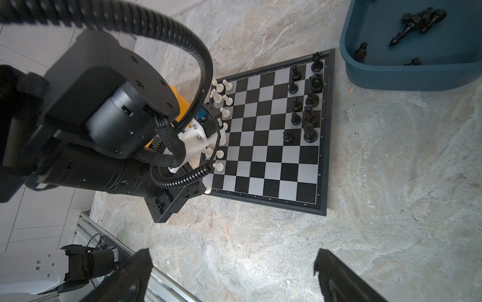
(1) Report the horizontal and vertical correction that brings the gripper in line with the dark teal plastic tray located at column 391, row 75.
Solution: 19.7 centimetres to the right and 8.3 centimetres up
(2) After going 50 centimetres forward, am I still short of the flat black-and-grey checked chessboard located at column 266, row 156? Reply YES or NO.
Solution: NO
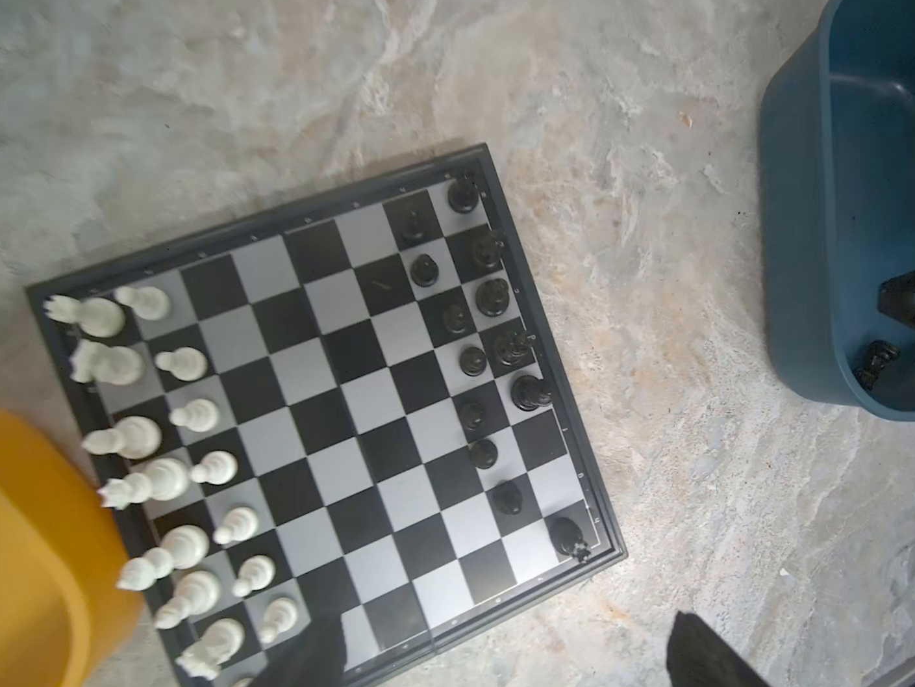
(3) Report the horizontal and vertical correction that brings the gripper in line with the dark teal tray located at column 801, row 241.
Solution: 18.6 centimetres to the right and 4.3 centimetres up
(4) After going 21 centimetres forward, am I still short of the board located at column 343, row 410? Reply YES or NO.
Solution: NO
